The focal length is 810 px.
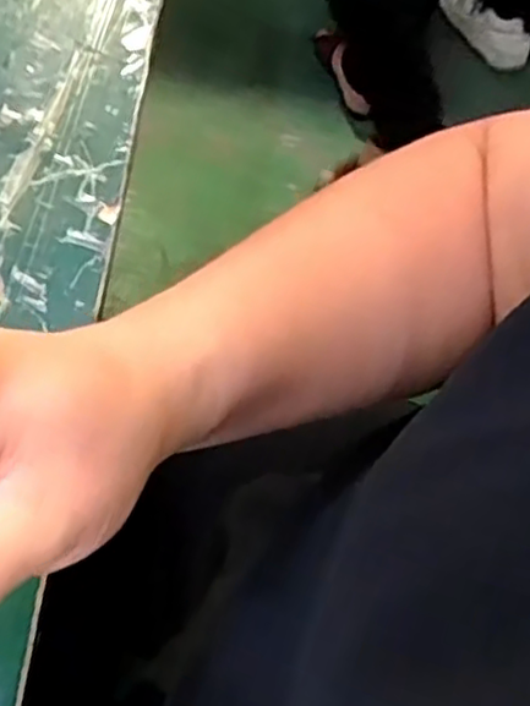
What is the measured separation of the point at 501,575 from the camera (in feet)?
0.634

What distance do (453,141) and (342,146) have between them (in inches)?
45.38

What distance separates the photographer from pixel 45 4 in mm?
414

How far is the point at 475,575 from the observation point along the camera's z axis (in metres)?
0.198

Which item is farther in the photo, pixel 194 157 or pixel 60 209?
pixel 194 157

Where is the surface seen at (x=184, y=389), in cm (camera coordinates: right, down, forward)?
(-2.2, 1.0, 21.4)

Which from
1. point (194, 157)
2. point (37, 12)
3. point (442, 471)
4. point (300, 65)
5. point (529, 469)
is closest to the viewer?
point (529, 469)

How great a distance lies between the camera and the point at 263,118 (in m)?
1.372

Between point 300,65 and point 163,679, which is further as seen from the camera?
point 300,65

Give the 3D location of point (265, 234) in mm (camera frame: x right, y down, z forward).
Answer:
(-1, -42, 294)

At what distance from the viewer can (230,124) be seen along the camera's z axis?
131.0 cm

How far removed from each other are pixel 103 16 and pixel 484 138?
213 mm

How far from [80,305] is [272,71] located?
1.386m

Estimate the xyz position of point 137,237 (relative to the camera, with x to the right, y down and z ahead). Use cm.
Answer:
(-20.0, -17.8, 124.5)

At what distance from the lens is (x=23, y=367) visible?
0.576 feet

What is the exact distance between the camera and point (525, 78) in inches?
65.89

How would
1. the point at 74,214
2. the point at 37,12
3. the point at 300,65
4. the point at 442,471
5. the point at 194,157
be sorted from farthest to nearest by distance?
the point at 300,65
the point at 194,157
the point at 37,12
the point at 74,214
the point at 442,471

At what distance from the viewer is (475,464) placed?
0.217 metres

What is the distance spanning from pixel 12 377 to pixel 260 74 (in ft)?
5.078

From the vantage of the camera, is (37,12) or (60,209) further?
(37,12)

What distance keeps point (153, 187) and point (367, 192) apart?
3.053 feet

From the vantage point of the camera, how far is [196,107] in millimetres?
1274

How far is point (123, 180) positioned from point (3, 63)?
0.092m
